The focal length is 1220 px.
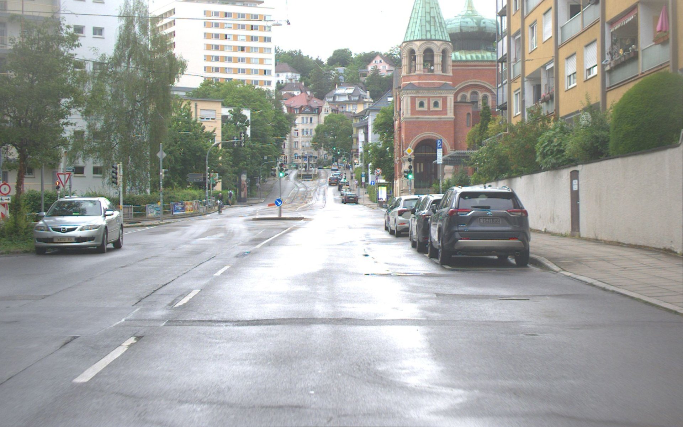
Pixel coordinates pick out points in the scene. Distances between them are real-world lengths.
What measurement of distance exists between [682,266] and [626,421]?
602 inches

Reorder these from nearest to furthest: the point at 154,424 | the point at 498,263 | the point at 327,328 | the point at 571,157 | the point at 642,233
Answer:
the point at 154,424 < the point at 327,328 < the point at 498,263 < the point at 642,233 < the point at 571,157

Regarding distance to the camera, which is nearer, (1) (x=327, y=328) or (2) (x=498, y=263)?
(1) (x=327, y=328)

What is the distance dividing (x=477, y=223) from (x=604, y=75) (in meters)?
24.3

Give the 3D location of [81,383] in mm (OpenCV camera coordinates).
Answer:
(-2089, 1407, 9885)

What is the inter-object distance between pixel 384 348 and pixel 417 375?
178cm

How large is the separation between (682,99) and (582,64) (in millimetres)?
21883

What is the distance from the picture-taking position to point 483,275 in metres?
24.6

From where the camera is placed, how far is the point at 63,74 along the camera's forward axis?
32369 mm

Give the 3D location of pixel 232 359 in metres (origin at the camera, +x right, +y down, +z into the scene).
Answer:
(-0.99, 1.39, 11.34)

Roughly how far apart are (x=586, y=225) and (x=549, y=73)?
2819 centimetres

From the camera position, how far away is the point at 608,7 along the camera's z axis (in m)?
47.2

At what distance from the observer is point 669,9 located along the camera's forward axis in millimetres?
40536

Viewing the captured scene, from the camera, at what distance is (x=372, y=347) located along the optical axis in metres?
12.2

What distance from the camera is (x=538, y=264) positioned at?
86.3 feet

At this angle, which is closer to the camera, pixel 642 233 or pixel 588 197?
pixel 642 233

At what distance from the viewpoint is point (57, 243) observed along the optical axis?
3021cm

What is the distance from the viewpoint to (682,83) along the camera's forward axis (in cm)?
3101

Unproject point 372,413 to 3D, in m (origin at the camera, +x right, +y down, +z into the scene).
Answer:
(0.24, 1.46, 8.77)

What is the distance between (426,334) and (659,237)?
15521mm

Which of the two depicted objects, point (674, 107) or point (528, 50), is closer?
point (674, 107)

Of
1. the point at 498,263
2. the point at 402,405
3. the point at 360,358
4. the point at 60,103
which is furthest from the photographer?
the point at 60,103

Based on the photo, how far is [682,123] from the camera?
30.2 metres
